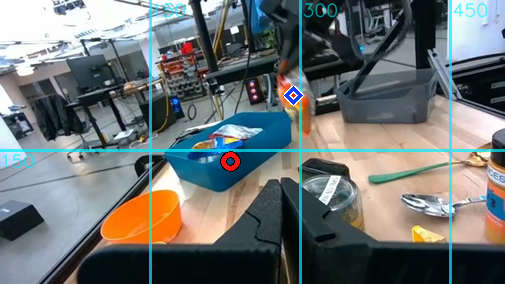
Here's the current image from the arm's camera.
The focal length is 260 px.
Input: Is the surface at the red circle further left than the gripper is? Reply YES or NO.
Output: YES
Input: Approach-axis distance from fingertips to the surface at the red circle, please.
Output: 34.0 centimeters
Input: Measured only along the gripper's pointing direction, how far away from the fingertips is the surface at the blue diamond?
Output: 34.6 centimeters
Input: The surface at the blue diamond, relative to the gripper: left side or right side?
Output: right
